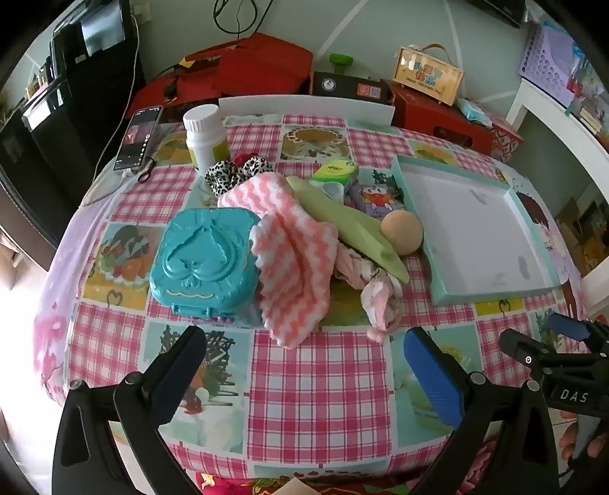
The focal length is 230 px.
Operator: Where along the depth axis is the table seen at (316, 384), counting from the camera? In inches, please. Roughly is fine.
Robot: Close to 7 in.
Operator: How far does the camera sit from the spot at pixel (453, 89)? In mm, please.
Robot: Depth: 422 mm.
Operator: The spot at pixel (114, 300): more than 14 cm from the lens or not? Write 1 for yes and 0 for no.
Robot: 1
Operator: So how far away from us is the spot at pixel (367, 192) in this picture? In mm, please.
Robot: I'd say 277 mm.
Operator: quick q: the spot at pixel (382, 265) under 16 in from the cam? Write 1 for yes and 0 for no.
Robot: 1
